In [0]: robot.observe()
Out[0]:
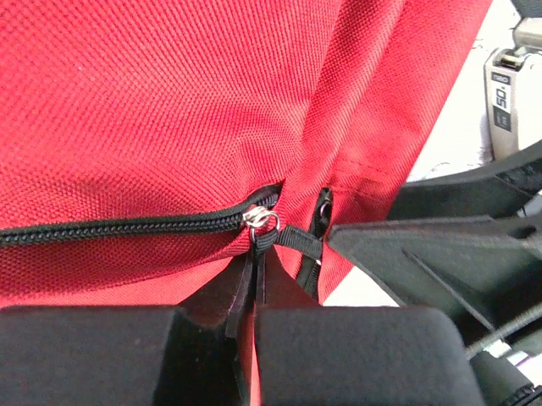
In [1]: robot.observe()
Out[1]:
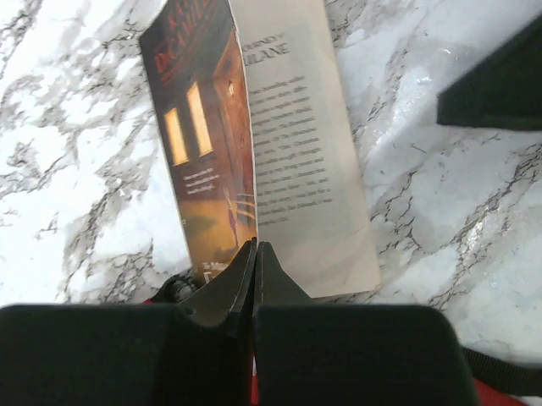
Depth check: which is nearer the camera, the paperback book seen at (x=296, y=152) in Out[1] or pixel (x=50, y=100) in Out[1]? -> The paperback book seen at (x=296, y=152) in Out[1]
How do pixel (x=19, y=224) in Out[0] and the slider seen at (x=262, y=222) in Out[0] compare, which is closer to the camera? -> Pixel (x=19, y=224) in Out[0]
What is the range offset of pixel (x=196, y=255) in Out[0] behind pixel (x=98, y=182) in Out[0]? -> 2.9 cm
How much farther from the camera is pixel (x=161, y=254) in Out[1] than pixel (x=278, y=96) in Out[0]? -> 14.5 cm
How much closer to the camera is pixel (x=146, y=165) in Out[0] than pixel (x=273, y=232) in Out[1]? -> 12.4 cm
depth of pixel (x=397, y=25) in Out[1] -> 20.4 cm
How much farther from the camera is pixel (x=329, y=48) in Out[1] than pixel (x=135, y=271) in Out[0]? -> 9.7 cm
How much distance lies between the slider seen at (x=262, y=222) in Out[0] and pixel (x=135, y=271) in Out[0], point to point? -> 4.9 cm
